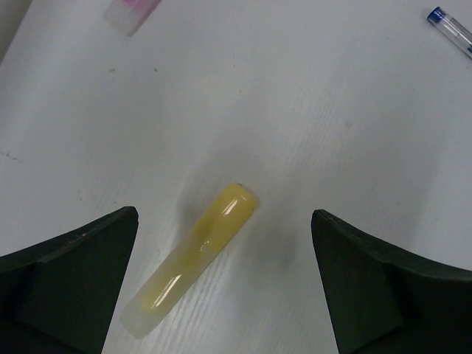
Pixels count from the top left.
If the yellow highlighter at column 195, row 261 were moved halfway toward the blue pen at column 451, row 28, would it then be right of the blue pen at column 451, row 28 in the camera's view?
(a) yes (b) no
(b) no
Reading this image like a line of Arabic text, which would you reach first, the blue pen at column 451, row 28 or the yellow highlighter at column 195, row 261?
(a) the yellow highlighter (b) the blue pen
(b) the blue pen
